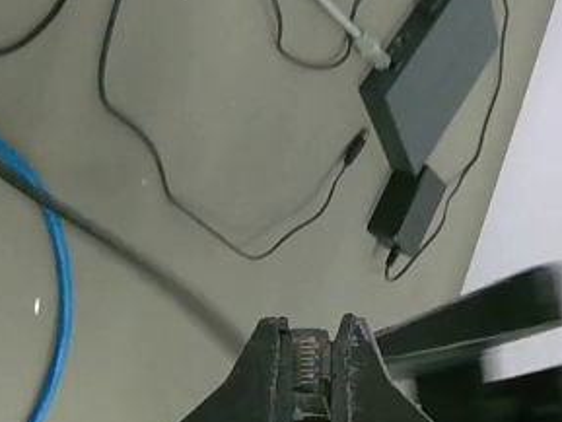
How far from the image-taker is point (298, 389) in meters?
0.105

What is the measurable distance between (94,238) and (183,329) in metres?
0.108

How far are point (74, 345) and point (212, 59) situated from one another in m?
0.183

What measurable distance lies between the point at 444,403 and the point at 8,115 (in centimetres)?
23.5

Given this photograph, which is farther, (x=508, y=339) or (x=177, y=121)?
(x=177, y=121)

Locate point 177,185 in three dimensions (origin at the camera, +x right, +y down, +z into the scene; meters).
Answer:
(-0.061, -0.015, 0.459)

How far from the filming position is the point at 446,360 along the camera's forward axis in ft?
0.934

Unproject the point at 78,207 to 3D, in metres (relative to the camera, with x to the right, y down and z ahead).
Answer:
(-0.107, -0.002, 0.406)

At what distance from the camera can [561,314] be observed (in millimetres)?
246

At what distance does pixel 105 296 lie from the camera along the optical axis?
438mm

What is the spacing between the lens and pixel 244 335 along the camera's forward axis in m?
0.554

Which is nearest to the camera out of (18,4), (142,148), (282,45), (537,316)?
(537,316)

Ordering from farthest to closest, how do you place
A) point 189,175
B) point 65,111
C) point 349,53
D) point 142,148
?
point 349,53 > point 189,175 > point 142,148 > point 65,111

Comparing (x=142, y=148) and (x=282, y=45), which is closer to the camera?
(x=142, y=148)

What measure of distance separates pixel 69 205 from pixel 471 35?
0.389 metres

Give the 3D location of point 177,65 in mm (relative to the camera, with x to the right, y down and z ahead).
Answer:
(-58, -82, 433)

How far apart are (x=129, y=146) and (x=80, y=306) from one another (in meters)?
0.093

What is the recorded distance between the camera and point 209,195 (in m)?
0.481

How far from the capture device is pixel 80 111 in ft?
1.282

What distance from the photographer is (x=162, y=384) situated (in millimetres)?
498

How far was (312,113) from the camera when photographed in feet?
1.780

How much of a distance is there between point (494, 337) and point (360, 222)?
37.9 cm

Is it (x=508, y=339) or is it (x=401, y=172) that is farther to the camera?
(x=401, y=172)
